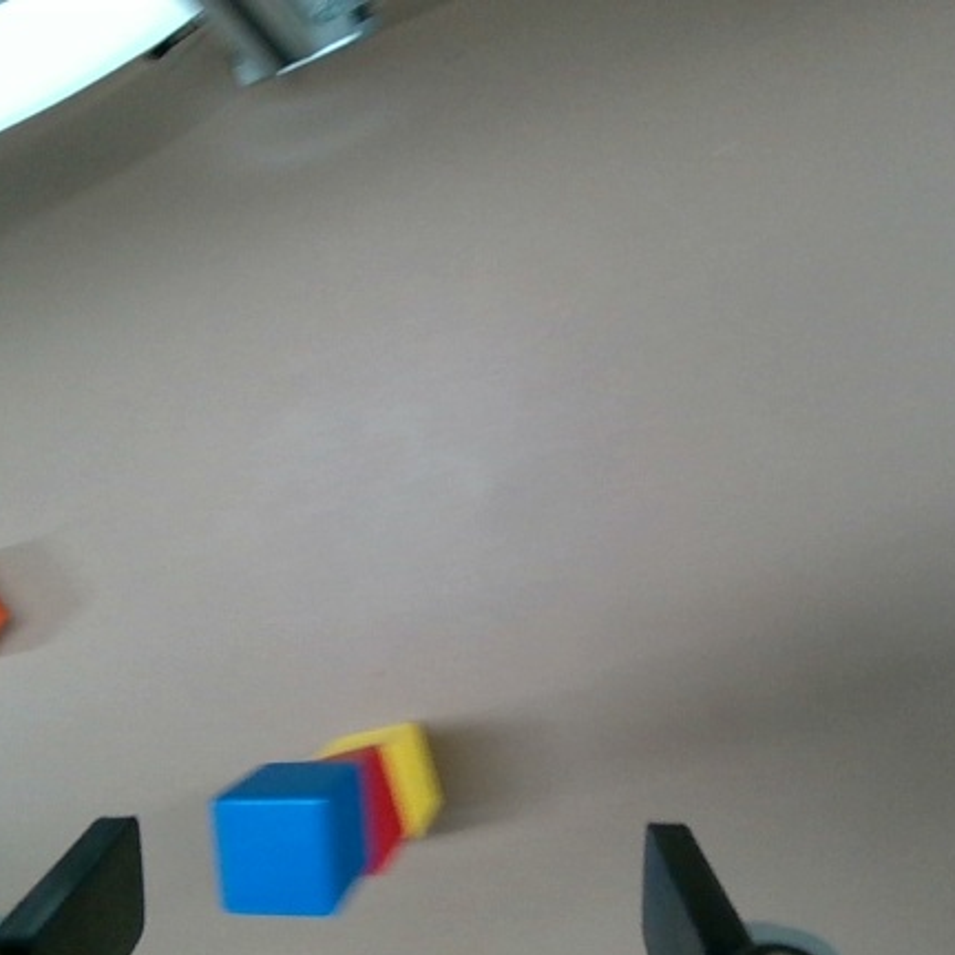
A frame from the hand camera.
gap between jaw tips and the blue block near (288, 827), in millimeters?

202

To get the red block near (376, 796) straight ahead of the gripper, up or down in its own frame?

down

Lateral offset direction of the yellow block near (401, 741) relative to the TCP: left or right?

left

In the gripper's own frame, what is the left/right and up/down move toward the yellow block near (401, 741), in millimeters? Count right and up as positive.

(-17, -83)

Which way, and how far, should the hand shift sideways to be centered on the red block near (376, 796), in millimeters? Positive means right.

-25

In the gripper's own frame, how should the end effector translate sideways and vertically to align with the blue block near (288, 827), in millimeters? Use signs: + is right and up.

(-57, -81)

